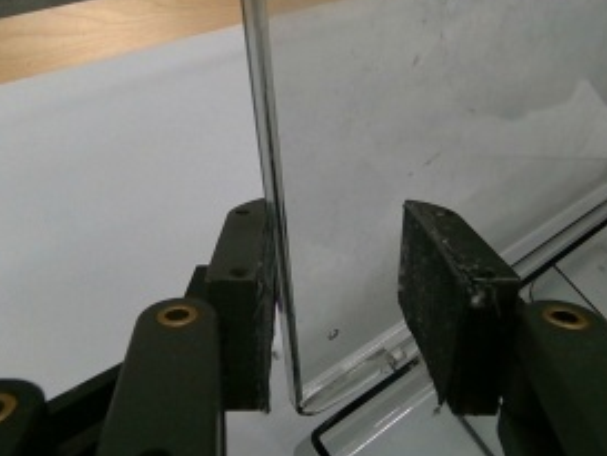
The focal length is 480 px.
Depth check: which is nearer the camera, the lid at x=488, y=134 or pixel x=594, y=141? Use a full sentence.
Between the lid at x=488, y=134 and pixel x=594, y=141, the lens is nearest to the lid at x=488, y=134.
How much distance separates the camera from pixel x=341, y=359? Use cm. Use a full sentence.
Seen from the camera, pixel x=341, y=359 lies at a depth of 11.4 cm.
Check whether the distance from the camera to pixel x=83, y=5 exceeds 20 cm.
yes
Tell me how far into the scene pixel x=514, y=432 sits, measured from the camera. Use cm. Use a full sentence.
The camera sees pixel x=514, y=432 at a depth of 7.3 cm.
